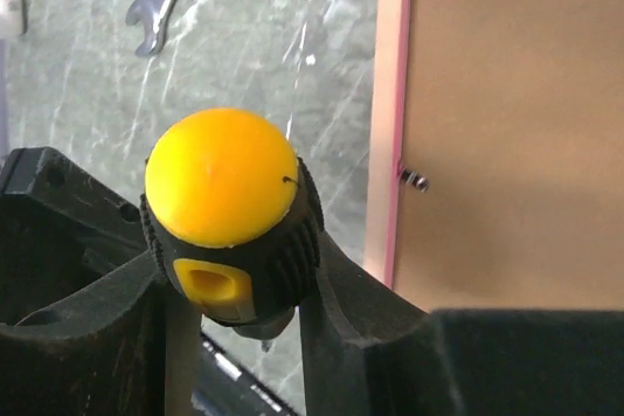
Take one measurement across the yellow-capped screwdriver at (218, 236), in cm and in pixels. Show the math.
Real size ≈ 3.2 cm
Opposite edges: (177, 289), (290, 147)
Size in pixels = sqrt((290 - 177)^2 + (289 - 147)^2) = 181 px
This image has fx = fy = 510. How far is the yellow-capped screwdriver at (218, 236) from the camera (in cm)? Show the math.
Distance from the camera = focal length * real size / size in pixels = 510 * 3.2 / 181 = 9.0 cm
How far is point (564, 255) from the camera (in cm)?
21.9
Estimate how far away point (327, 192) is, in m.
0.321
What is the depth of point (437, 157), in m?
0.253
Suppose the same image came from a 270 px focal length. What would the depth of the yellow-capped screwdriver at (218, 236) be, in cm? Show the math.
Distance from the camera = focal length * real size / size in pixels = 270 * 3.2 / 181 = 4.8 cm
